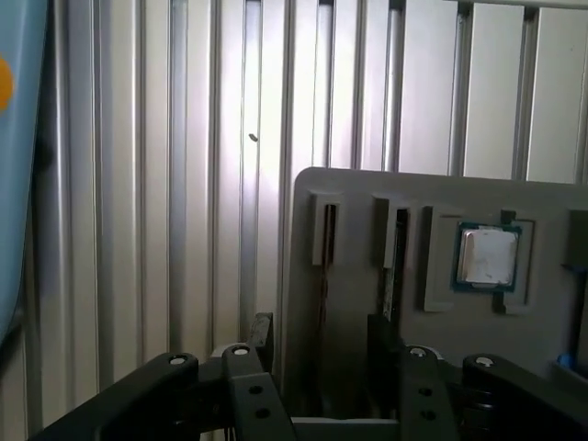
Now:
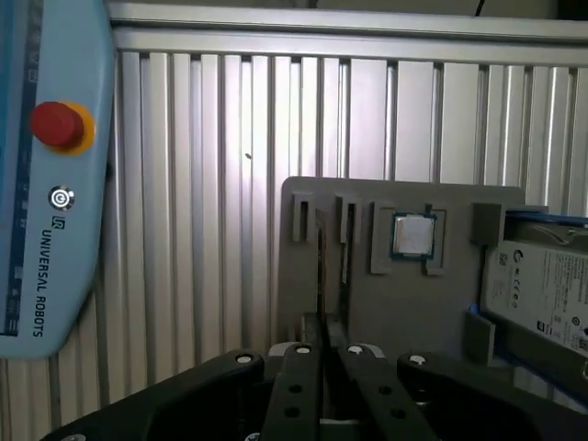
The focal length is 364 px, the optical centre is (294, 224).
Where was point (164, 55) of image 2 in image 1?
out of view
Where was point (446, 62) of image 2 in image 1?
[542, 7]
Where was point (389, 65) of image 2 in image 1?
[459, 12]
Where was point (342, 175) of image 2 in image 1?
[386, 167]
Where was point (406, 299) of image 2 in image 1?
[470, 345]
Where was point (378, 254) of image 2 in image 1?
[436, 284]
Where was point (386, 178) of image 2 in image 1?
[450, 173]
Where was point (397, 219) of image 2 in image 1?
[465, 232]
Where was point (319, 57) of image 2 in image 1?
out of view
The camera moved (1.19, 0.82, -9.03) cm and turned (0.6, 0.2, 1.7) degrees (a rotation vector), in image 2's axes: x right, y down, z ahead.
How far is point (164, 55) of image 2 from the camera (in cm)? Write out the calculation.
In image 1: out of view, so can't triangulate
Estimated depth ≈ 28.2 cm
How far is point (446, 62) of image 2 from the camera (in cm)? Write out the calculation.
In image 1: (542, 7)
Lens distortion: small
Without the rotation = (542, 7) rotated by (-0.6, -0.2, -1.7) degrees = (532, 5)
Shift in x = 532 - 446 = 86 px
Pixels from centre = 532 - 294 = 238 px
Depth = (focal length · move right - pixels from centre · move ahead) / shift = (364 · 1.19 - 238 · (-9.03)) / 86 = (433.16 - (-2149.14)) / 86 = 2582.3 / 86 = 30.0 cm
